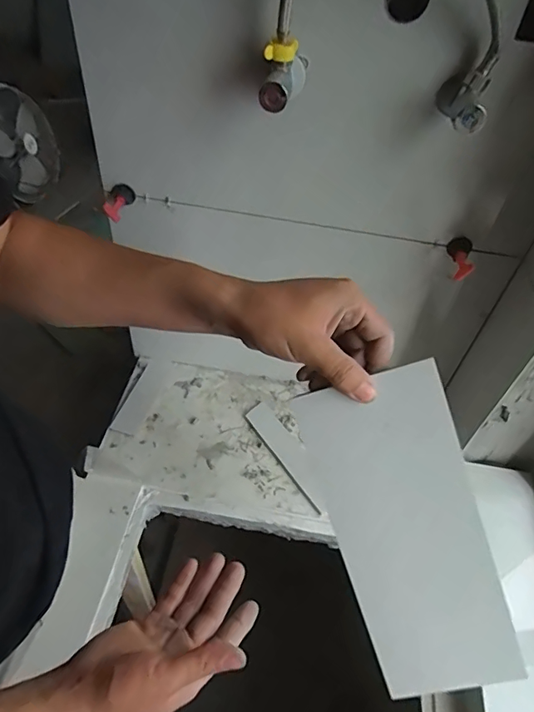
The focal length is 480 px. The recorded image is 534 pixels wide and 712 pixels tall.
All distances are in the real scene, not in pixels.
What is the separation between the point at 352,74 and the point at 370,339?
0.356m

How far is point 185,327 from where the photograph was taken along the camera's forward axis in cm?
43.8

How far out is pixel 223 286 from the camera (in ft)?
1.339

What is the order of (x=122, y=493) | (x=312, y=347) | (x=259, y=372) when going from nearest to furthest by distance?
1. (x=312, y=347)
2. (x=122, y=493)
3. (x=259, y=372)

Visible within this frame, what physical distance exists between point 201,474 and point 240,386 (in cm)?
20.2

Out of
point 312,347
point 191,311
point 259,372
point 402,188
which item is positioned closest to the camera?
point 312,347

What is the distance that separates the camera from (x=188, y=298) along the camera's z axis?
0.416 metres

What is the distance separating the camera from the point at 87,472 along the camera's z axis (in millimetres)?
770

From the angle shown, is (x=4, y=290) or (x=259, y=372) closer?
(x=4, y=290)

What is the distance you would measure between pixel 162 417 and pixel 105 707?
1.696 ft

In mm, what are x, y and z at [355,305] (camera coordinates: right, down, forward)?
(73, -41, 397)

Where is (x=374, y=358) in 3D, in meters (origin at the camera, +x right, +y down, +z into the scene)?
(0.091, 0.002, 0.406)

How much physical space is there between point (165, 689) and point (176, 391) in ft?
1.844

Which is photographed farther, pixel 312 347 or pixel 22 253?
pixel 22 253

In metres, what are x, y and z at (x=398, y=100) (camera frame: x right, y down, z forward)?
(0.152, -0.296, 0.557)

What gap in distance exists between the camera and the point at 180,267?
0.422 meters

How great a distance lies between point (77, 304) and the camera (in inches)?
17.56

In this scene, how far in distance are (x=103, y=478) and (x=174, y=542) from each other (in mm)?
890

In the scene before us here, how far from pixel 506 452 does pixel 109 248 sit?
71.0 cm

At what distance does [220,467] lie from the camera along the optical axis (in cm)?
81.5

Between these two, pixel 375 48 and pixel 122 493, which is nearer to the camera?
pixel 375 48

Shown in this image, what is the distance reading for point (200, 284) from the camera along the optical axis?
0.413m

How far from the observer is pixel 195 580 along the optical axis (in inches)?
20.29
